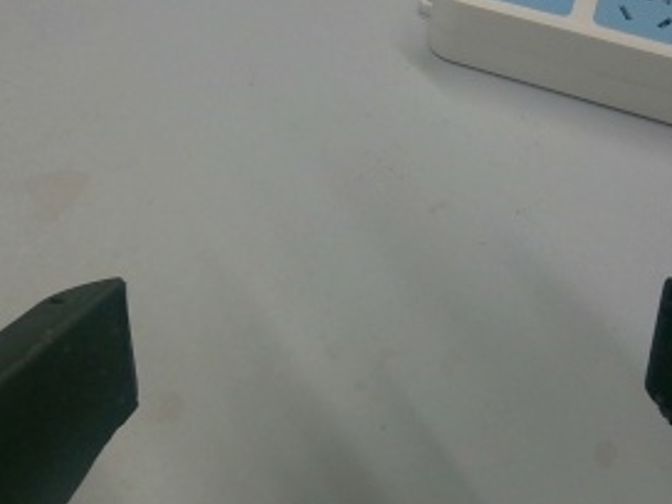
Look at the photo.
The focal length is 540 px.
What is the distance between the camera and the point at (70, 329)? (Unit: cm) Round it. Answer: 7cm
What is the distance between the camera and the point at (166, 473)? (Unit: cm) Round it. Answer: 14cm
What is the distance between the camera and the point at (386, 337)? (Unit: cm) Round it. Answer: 16cm
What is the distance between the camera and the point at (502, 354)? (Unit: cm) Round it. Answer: 15cm
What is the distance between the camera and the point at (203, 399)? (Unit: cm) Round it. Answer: 15cm
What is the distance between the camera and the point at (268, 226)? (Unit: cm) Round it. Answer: 18cm
